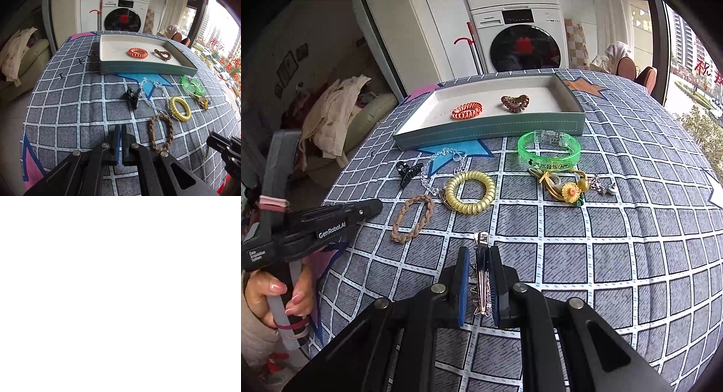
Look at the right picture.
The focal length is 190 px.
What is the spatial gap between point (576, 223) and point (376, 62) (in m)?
1.443

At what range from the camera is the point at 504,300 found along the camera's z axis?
69 millimetres

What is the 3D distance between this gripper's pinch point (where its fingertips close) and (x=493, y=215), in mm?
55

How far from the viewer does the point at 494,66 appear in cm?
104.7

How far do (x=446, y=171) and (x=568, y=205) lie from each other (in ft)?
0.485

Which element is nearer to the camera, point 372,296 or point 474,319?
point 474,319

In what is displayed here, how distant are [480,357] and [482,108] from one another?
36.0 cm

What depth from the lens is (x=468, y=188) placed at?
0.202 metres

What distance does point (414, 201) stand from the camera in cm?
21.2

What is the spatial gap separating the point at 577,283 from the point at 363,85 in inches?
57.16

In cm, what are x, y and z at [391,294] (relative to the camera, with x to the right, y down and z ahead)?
(-8.2, 8.4, 14.9)

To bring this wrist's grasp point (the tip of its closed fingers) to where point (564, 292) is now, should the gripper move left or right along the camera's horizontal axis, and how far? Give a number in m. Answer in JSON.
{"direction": "right", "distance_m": 0.065}

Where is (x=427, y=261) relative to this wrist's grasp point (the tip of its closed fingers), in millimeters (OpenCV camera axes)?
(-47, 15, 35)

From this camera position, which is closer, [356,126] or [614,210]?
[614,210]

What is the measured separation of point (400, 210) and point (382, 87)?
1316mm

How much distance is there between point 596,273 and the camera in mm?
119

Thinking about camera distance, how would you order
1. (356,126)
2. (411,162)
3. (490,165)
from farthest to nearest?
(356,126) → (411,162) → (490,165)

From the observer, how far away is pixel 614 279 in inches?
4.33

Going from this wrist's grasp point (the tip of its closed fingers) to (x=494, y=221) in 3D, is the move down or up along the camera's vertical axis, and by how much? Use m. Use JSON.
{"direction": "up", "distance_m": 0.022}

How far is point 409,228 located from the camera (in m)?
0.191

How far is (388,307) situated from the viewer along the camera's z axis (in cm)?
6.0

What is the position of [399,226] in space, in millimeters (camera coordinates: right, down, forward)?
(-87, 23, 196)

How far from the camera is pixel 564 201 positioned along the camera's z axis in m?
0.166

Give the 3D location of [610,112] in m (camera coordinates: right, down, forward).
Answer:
(0.239, -0.166, 0.236)

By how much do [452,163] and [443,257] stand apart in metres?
0.126

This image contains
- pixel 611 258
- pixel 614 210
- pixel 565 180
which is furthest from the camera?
pixel 565 180

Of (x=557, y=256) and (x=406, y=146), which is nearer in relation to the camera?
(x=557, y=256)
